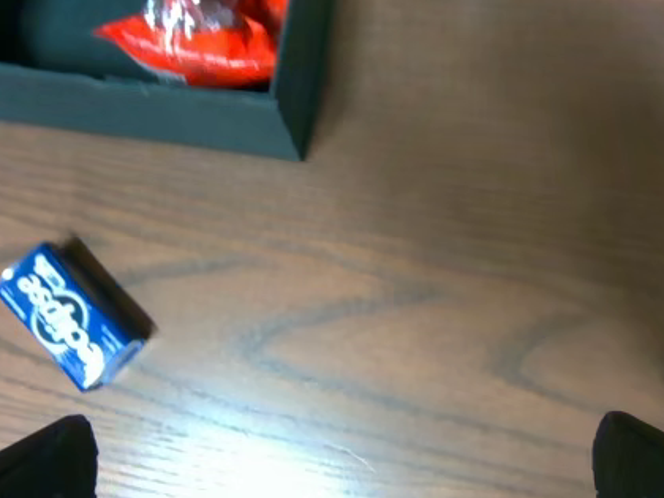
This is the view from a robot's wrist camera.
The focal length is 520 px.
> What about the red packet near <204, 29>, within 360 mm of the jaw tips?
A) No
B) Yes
B) Yes
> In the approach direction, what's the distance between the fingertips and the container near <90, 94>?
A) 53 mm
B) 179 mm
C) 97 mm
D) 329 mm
B) 179 mm
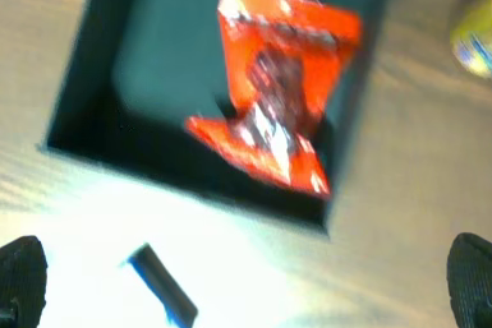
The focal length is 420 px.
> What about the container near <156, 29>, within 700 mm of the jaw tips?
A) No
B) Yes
B) Yes
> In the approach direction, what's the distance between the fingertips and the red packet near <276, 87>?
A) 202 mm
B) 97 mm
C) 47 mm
A) 202 mm
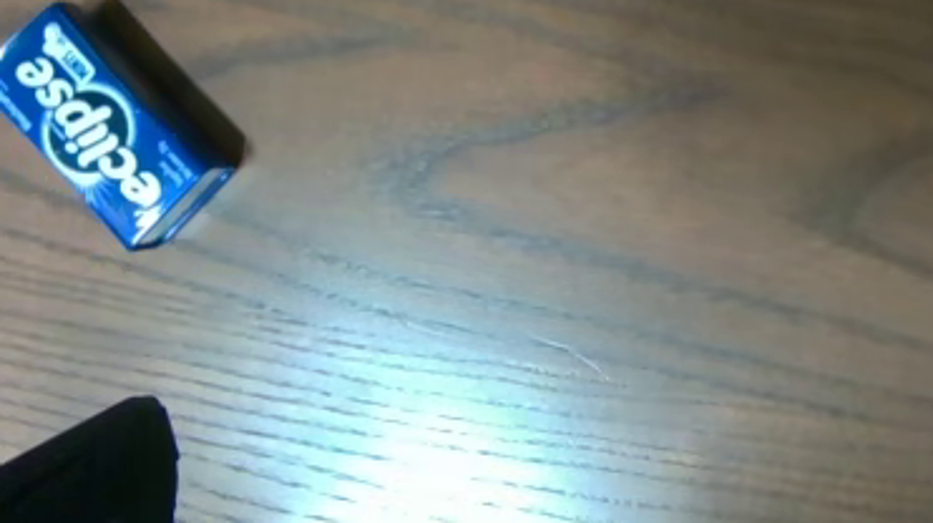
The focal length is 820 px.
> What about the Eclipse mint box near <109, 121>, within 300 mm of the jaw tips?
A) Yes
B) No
A) Yes
